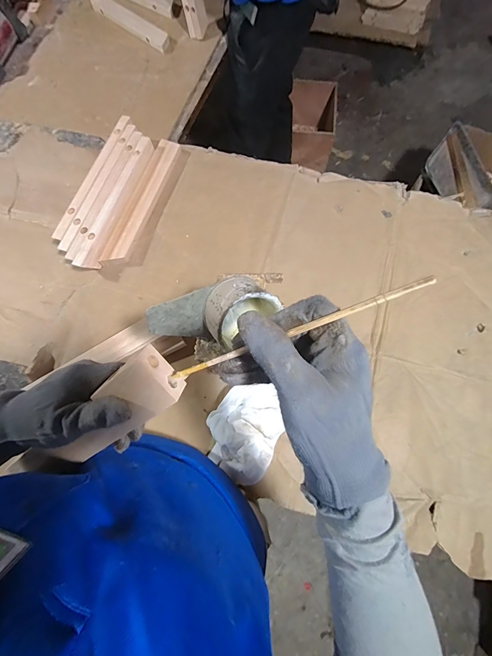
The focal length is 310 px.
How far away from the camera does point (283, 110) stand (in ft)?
3.682

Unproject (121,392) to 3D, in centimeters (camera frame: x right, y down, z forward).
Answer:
(-9.8, 5.0, 24.2)

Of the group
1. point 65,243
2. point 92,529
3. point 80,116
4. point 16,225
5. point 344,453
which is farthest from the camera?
point 80,116

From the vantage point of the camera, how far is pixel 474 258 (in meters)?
0.563

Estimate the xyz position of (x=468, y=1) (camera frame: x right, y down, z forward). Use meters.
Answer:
(1.308, -1.918, 1.810)

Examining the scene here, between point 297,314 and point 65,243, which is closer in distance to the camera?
point 297,314

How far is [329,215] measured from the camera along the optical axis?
1.933ft

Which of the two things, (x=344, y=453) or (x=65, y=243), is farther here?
(x=65, y=243)

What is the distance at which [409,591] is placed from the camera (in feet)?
0.626

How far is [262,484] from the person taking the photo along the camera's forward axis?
46.7 centimetres

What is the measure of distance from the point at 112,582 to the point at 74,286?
0.497 metres

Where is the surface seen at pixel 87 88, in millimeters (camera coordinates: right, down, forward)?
(-416, -631, 811)

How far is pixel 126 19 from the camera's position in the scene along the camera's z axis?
86.6 centimetres

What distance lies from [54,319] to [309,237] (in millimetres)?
486

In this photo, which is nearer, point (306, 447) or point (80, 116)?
point (306, 447)

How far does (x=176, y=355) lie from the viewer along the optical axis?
1.689 ft

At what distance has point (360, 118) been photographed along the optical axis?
164.4 cm

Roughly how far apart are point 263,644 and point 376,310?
0.461 meters

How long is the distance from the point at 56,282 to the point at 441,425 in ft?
2.316

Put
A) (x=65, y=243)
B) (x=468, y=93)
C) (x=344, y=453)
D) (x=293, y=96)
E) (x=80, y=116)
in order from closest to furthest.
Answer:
(x=344, y=453)
(x=65, y=243)
(x=80, y=116)
(x=293, y=96)
(x=468, y=93)

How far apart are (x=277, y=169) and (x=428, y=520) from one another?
65.3 centimetres

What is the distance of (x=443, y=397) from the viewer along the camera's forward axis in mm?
498
